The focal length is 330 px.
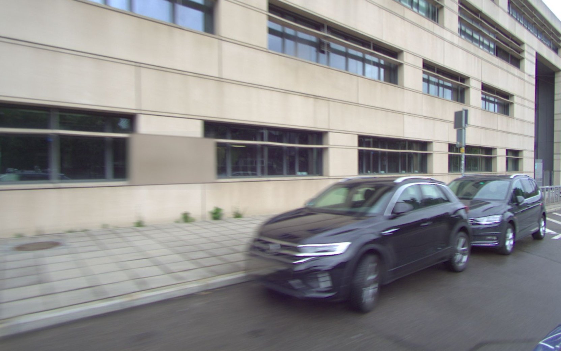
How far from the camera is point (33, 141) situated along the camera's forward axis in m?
7.81

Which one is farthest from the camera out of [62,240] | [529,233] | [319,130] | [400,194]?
[319,130]

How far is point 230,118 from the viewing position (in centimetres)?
1039

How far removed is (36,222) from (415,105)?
53.3ft

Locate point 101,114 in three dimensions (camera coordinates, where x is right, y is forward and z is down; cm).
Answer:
(-452, 847, -149)

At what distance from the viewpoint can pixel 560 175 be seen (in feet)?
119

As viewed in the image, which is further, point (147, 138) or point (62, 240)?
point (147, 138)

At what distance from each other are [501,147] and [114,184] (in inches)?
1030

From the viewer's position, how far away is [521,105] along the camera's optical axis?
1072 inches

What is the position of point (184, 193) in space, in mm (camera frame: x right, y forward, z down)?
(-2746, 9528, 494)

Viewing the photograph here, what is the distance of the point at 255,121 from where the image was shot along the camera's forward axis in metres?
11.0

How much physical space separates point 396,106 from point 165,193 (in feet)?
38.4

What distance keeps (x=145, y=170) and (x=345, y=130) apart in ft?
26.6

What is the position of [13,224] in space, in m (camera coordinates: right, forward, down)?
(-5.70, 7.16, 1.00)

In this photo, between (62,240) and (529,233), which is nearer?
(62,240)

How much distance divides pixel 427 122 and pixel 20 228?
17601 millimetres

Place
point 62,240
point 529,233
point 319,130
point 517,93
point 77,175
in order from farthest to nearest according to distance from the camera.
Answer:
point 517,93, point 319,130, point 77,175, point 529,233, point 62,240

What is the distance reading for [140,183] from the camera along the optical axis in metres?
8.78

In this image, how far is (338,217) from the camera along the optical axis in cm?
460

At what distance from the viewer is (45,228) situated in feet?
24.6

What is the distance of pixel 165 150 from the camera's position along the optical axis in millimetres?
9156

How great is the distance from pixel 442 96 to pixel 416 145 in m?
2.98

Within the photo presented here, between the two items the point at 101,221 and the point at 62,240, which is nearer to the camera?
the point at 62,240
